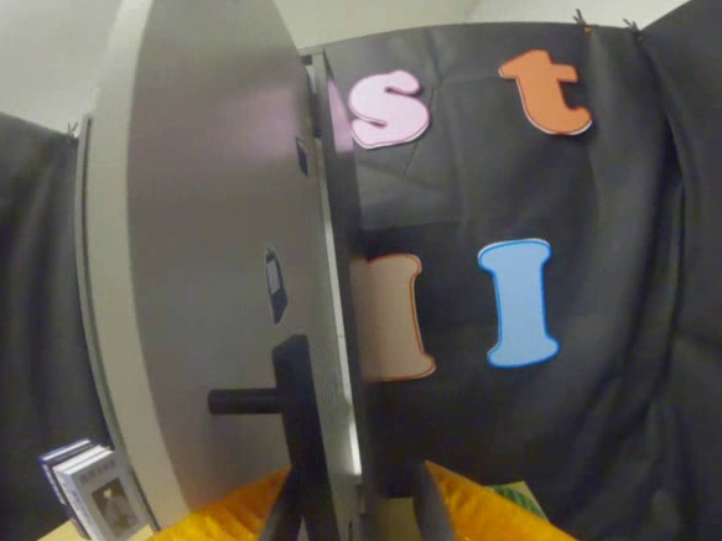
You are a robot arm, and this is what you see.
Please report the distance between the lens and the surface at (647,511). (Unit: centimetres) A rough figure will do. 67 centimetres
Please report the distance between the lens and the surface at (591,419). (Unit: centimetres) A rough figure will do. 73 centimetres
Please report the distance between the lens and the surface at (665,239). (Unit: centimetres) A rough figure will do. 70 centimetres
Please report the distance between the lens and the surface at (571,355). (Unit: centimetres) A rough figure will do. 74 centimetres
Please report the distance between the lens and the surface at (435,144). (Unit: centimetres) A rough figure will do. 80 centimetres
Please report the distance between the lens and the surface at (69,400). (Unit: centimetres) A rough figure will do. 94 centimetres
